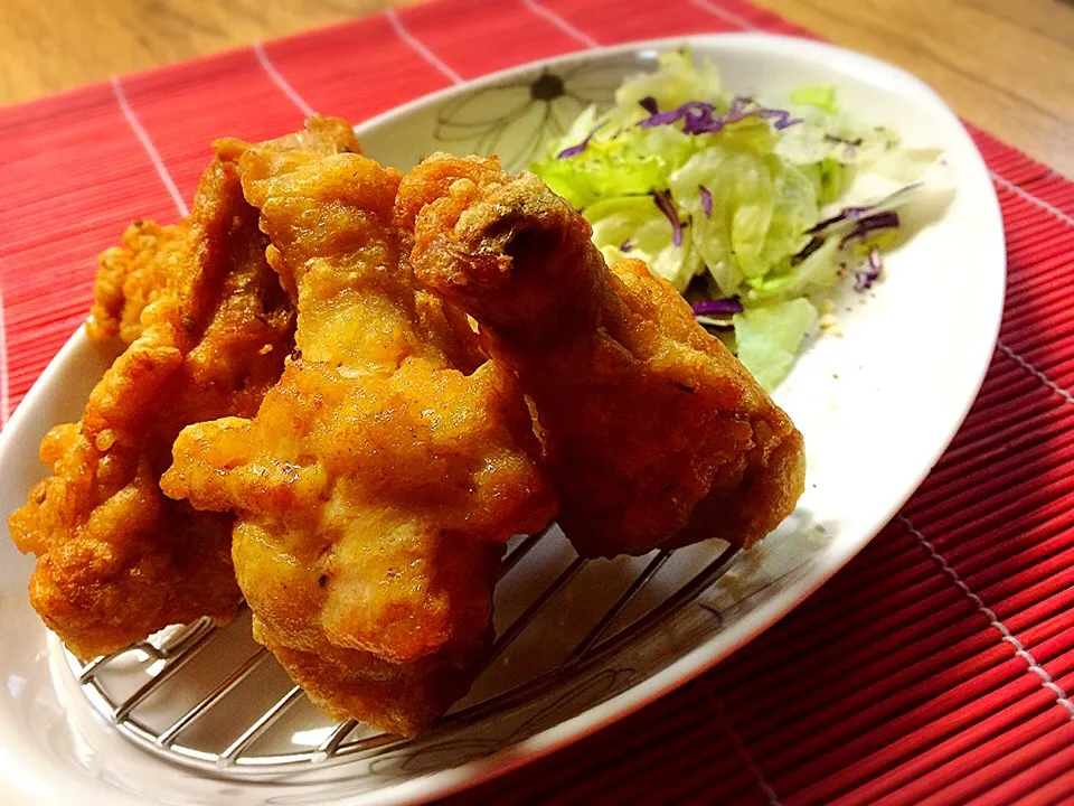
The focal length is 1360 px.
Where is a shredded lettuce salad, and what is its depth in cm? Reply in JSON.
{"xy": [742, 198], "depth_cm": 35.3}
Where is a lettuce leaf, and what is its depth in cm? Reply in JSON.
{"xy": [772, 338], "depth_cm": 32.3}
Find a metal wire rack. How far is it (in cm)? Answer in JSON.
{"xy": [344, 734], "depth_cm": 24.1}
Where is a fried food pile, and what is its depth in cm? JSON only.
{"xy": [378, 420], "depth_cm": 22.3}
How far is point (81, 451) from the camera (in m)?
0.25
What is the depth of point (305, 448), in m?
0.23
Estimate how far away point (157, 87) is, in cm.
47.0
